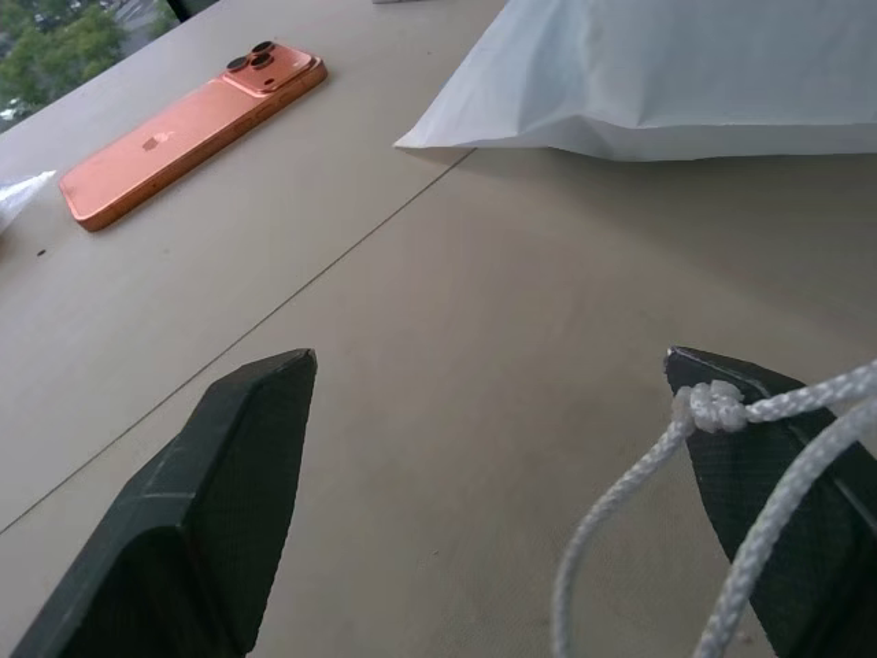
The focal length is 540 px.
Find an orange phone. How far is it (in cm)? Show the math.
Position in the image: (261, 82)
Edge pixels: (71, 209), (304, 53)
Apparent size = √((304 − 71)² + (209 − 53)²) = 280 px
Actual size ≈ 16.1 cm
Depth = focal length × actual size / apparent size = 540 × 16.1 / 280 = 31.1 cm
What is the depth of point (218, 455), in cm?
6.3
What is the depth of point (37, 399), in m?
0.21
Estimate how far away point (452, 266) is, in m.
0.18
